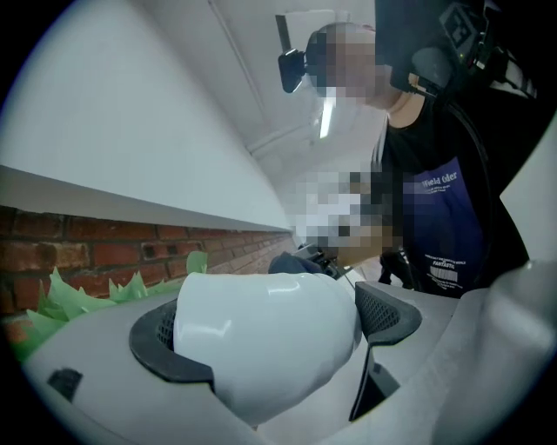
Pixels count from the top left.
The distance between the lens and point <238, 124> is 5.6 feet.
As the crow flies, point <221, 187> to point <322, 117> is 7.9 feet.
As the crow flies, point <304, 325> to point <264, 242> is 3.9 feet.
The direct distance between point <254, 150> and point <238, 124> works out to 1.7 feet.
